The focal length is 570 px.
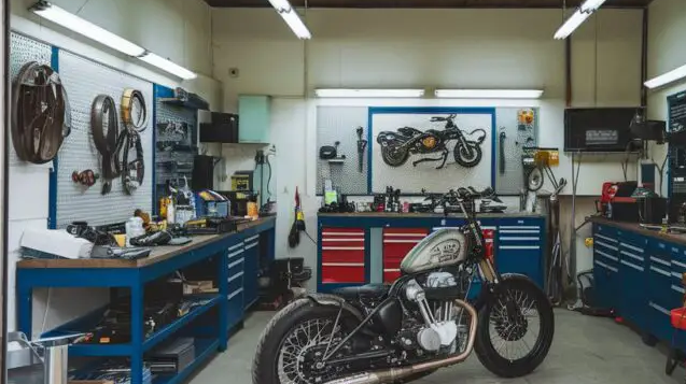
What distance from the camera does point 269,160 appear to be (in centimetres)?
682

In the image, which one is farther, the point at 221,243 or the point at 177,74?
the point at 177,74

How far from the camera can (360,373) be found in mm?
3215

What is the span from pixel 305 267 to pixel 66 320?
126 inches

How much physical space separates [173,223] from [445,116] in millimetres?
3154

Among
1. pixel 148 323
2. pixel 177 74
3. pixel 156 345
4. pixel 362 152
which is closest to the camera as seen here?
pixel 148 323

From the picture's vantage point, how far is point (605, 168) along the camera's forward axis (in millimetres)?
6313

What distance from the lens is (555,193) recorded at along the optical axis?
6343 millimetres

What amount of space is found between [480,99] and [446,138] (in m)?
0.62

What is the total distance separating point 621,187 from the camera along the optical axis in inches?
217

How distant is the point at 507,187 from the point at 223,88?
11.5ft

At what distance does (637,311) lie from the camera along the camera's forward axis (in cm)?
466

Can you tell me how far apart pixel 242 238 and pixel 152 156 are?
3.37 feet

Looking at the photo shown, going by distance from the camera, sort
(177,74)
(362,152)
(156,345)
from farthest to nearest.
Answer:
(362,152) → (177,74) → (156,345)

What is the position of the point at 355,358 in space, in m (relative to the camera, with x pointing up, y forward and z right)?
(-0.90, 3.21, 0.08)

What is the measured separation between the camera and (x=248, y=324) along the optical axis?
18.5ft

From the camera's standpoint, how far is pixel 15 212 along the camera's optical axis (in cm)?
339

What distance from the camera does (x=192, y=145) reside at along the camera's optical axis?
593cm

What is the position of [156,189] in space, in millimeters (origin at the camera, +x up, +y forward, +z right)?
(32, 5209, -1572)

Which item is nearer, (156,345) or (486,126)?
(156,345)

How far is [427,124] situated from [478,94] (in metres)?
0.79

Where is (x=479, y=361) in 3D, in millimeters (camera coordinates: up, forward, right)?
(-1248, 4229, 1014)

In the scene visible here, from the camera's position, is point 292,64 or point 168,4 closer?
point 168,4
